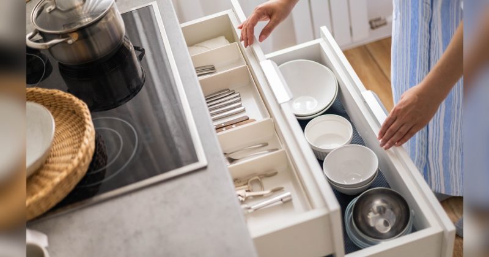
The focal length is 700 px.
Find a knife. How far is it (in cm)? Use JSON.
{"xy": [235, 125], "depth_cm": 194.7}
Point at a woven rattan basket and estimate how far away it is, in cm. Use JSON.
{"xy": [61, 152], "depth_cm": 156.9}
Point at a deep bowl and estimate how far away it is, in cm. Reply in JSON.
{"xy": [381, 214], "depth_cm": 183.5}
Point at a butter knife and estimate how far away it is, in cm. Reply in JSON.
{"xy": [228, 113], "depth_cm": 200.2}
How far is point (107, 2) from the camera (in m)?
1.793
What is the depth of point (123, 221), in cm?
148.1
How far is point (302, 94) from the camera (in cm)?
233.0
